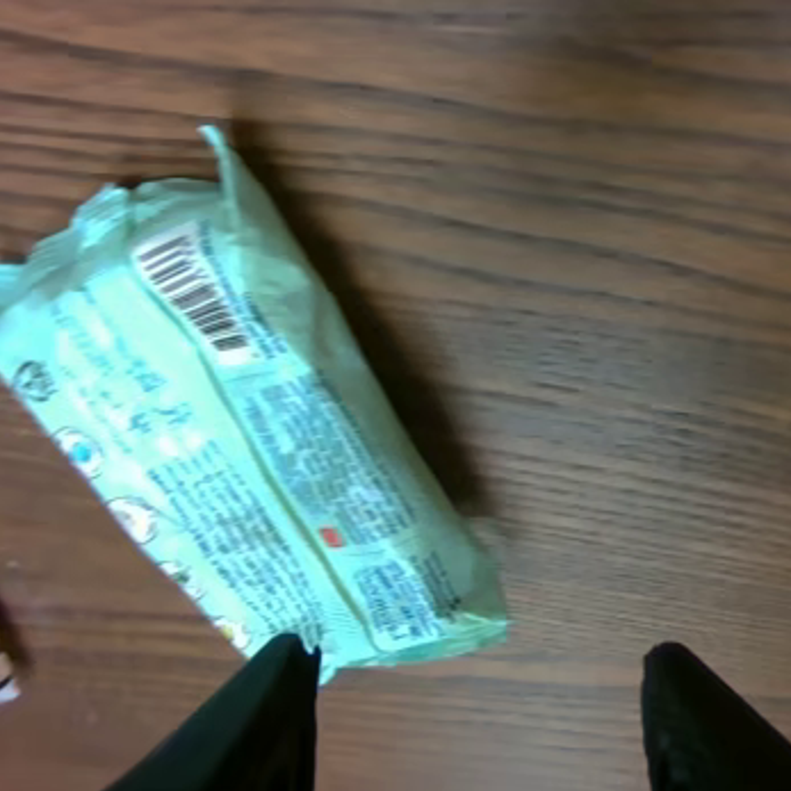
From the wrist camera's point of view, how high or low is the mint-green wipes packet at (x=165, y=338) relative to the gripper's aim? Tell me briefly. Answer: Estimate: 2.4cm up.
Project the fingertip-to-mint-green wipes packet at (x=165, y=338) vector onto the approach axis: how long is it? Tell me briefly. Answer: About 6.2cm along the axis.
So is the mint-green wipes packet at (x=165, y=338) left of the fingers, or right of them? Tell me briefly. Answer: Pretty sure it's left.
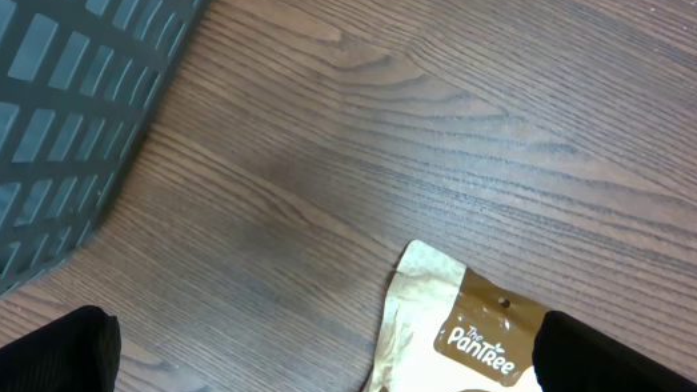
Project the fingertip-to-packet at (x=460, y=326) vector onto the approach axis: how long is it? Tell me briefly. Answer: About 14.8cm along the axis.
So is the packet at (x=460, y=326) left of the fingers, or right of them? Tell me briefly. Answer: Pretty sure it's right.
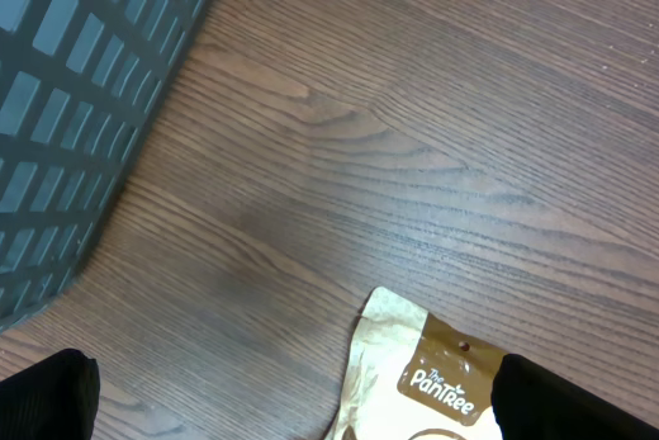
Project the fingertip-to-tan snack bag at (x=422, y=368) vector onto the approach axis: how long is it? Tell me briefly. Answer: About 14.8cm along the axis.
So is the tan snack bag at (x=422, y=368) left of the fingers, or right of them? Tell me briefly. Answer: Pretty sure it's right.
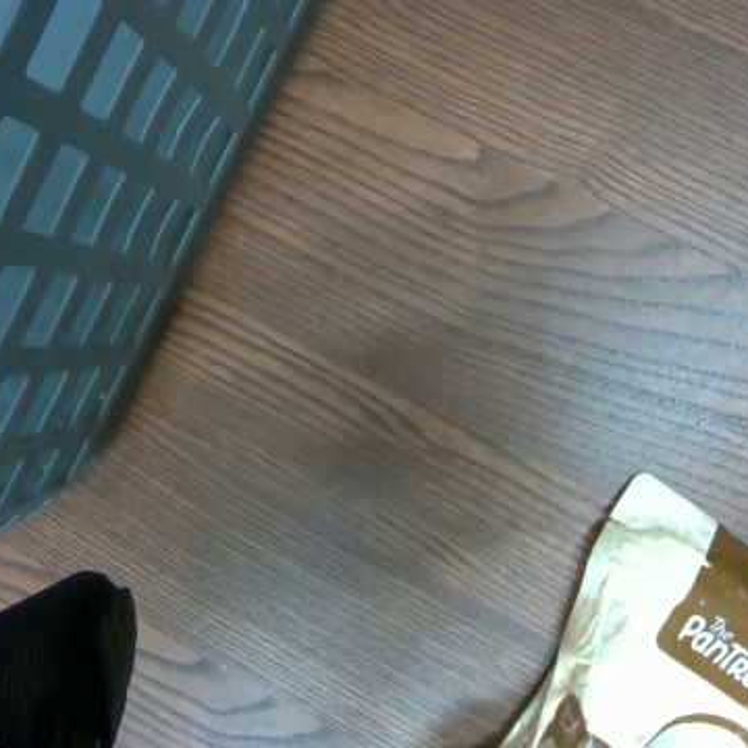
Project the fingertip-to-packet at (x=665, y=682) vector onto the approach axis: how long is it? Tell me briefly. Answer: About 13.5cm along the axis.
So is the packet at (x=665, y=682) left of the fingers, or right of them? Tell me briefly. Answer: Pretty sure it's right.
